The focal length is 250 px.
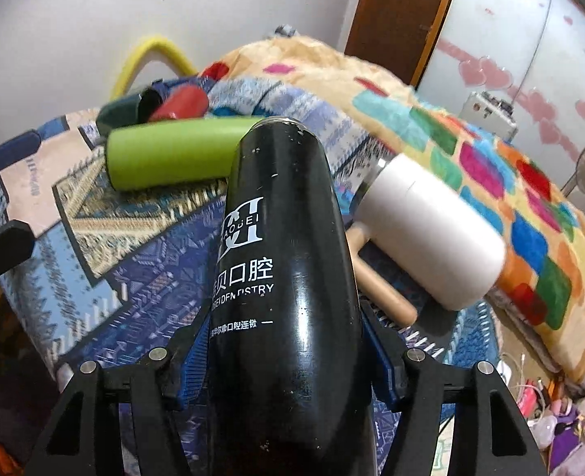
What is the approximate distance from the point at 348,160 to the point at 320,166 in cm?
35.3

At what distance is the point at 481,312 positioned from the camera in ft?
0.775

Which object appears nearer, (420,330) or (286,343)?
(286,343)

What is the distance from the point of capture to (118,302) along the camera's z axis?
15.2cm

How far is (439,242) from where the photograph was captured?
6.61 inches

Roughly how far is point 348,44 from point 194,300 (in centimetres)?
291.9

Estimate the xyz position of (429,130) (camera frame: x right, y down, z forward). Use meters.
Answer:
(0.322, -0.251, 0.491)

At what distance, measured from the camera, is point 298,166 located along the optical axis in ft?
0.377

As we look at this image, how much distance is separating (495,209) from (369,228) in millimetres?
463

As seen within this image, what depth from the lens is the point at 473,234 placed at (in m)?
0.158

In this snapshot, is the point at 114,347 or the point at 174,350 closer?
the point at 174,350

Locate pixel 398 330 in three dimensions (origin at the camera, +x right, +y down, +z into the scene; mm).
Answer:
(88, 75, 186)

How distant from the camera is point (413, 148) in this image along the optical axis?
1.437 ft

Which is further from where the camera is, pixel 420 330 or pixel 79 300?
pixel 420 330

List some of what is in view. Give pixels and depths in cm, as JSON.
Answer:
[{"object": "black cup", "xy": [283, 266], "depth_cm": 8.5}]

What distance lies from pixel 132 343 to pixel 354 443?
0.152 m

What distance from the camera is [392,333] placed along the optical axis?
0.084 metres

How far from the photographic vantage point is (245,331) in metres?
0.074
